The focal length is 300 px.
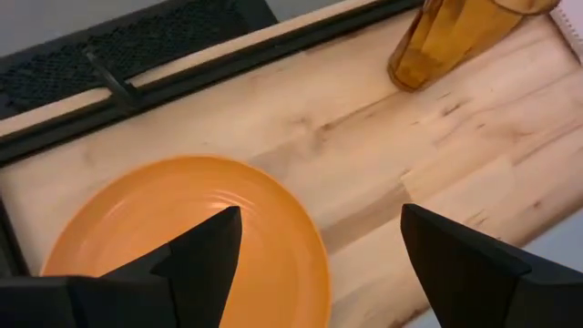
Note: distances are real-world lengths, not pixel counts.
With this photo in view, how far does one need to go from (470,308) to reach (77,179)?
341 mm

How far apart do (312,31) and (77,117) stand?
0.273m

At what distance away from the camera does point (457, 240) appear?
75 millimetres

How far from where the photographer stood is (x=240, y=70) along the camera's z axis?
336 mm

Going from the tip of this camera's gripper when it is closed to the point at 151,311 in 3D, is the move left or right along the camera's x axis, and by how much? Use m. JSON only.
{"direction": "left", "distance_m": 0.035}

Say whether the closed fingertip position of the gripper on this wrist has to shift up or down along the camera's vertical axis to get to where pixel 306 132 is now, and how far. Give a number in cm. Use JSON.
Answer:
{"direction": "up", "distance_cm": 5.9}

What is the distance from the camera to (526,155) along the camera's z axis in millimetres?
379

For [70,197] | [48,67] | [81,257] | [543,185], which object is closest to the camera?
[81,257]

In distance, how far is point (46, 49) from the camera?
58.2 centimetres

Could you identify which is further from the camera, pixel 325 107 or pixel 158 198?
pixel 325 107

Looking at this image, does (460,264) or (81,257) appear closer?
(460,264)

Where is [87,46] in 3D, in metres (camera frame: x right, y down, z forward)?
(-0.422, -0.248, 0.596)

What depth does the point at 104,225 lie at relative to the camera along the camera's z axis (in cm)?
27.4

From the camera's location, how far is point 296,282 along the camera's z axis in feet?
0.961

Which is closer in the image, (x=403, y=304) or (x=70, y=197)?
(x=70, y=197)

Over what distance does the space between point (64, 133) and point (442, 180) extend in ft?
1.356

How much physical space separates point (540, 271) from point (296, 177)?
0.271m

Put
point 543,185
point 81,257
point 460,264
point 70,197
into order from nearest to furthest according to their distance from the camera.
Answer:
point 460,264, point 81,257, point 70,197, point 543,185

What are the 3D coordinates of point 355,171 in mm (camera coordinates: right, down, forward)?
(70, 5, 338)

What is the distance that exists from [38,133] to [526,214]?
548 mm

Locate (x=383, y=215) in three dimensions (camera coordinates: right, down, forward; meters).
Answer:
(0.100, 0.054, 0.331)

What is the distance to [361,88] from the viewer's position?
362 millimetres

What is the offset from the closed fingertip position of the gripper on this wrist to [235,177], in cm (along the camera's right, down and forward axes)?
(-6.9, -0.9, 18.6)

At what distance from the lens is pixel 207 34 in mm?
645

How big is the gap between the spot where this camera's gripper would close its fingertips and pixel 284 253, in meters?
0.201

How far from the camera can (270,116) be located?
336 mm

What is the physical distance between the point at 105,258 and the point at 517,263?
31.7 cm
